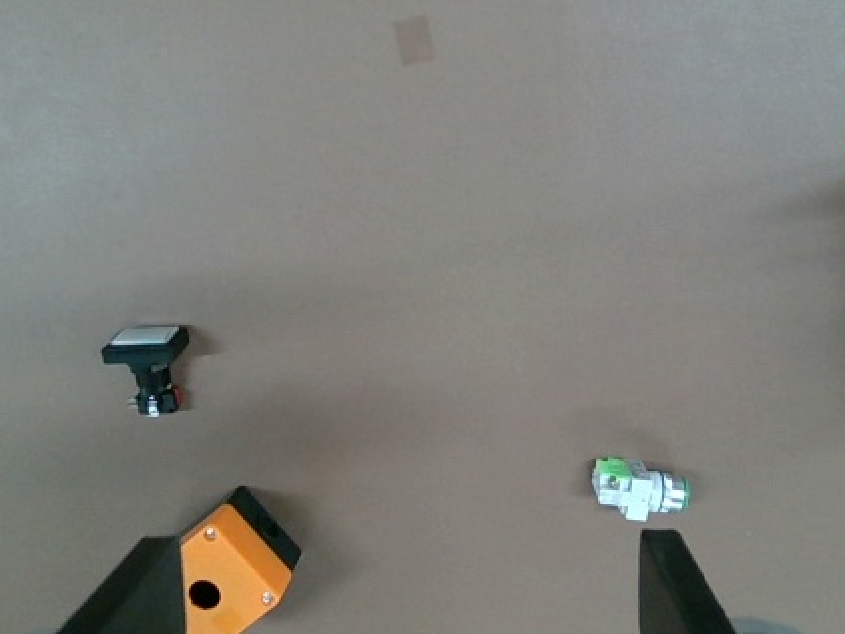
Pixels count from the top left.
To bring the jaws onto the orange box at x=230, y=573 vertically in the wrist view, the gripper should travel 177 mm down.
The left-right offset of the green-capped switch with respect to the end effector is 129 mm to the right.
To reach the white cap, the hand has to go left.
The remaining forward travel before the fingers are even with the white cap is 376 mm.
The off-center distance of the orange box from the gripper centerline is 147 mm to the left.
